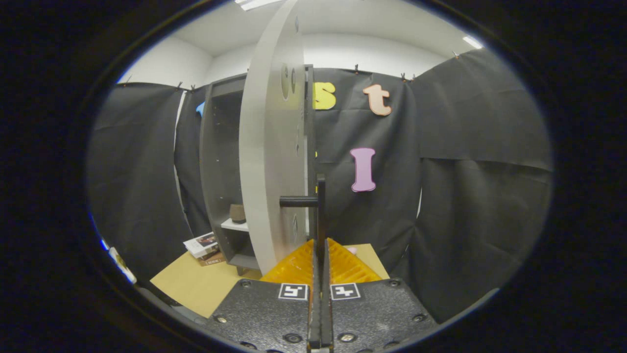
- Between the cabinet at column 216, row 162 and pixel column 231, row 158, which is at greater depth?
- pixel column 231, row 158
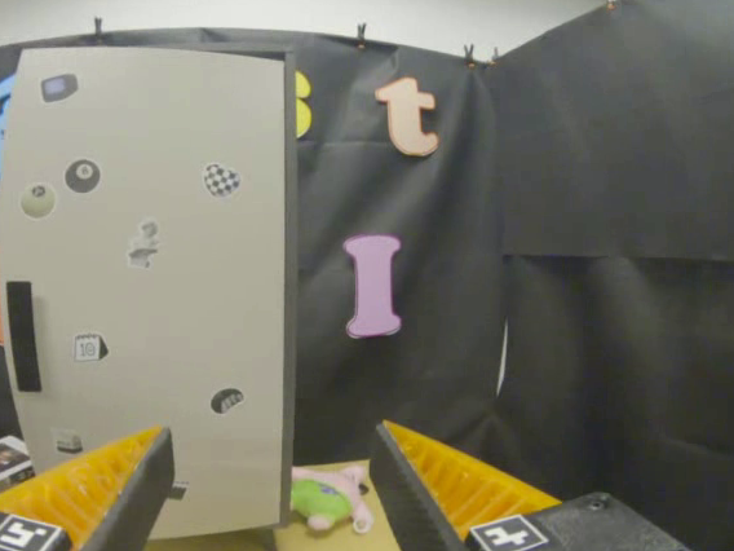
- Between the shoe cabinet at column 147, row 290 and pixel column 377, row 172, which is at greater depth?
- pixel column 377, row 172
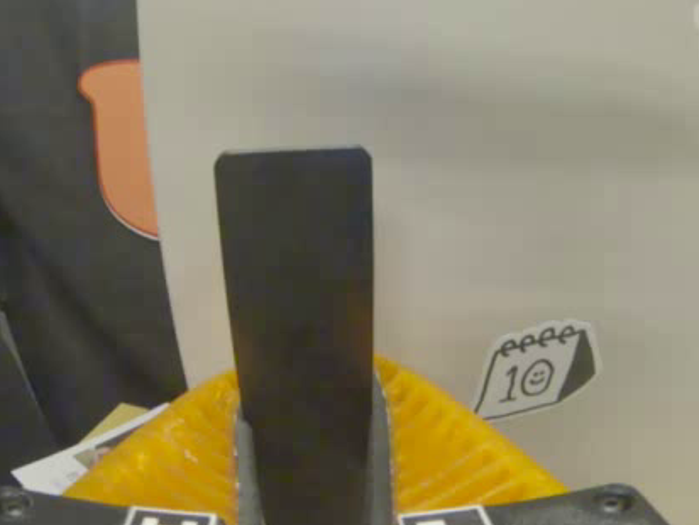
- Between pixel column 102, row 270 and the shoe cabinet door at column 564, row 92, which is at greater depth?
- pixel column 102, row 270
